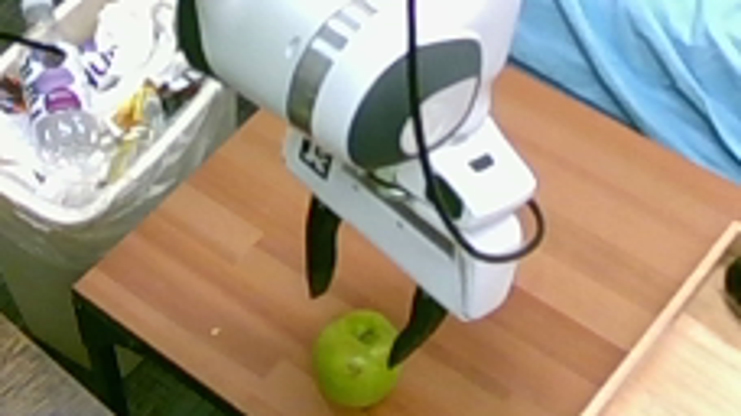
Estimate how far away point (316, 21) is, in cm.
75.2
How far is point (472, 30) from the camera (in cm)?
77.9
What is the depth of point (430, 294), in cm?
90.1
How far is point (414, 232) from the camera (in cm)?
88.7
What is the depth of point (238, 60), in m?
0.778
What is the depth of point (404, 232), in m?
0.894
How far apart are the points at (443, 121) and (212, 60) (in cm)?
14.6
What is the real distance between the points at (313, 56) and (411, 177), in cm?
14.5
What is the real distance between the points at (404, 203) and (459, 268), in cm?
6.1
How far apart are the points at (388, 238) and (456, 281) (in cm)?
6.4
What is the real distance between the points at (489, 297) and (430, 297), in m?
0.053
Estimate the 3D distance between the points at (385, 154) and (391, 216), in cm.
16.1
